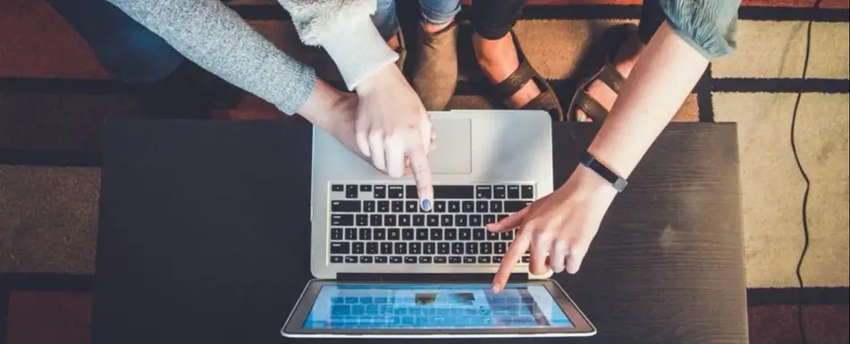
**Judging by the image, how wide do you think the laptop seen at (436, 244) is, in inches? No need to be exact. Tell me briefly.**
About 11 in across.

**Which one's nearer, the laptop keyboard or the brown leather sandal seen at (601, 74)? Answer in a sentence.**
The laptop keyboard is closer.

**What is the real-world size of the laptop keyboard at its longest, in inches? No need to be exact. Answer in a sentence.**
I make the laptop keyboard about 10 in.

